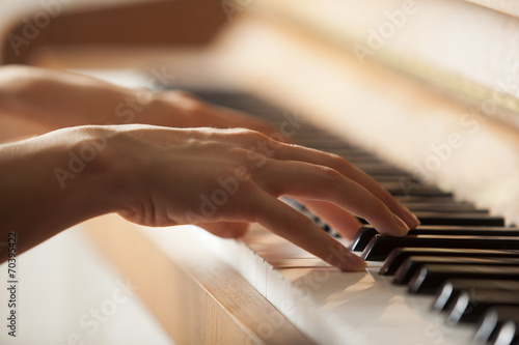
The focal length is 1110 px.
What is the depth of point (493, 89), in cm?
72.2
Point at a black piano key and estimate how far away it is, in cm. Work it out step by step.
Pixel: (459, 219)
Edges: (414, 213), (503, 221)
Apparent span = √((503 - 414)² + (221 - 213)²) = 89 px
Physical span ≈ 5.5 cm
Depth = focal length × physical span / apparent span = 1110 × 5.5 / 89 = 68.6 cm
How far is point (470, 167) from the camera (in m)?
0.750
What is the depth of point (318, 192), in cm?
61.0
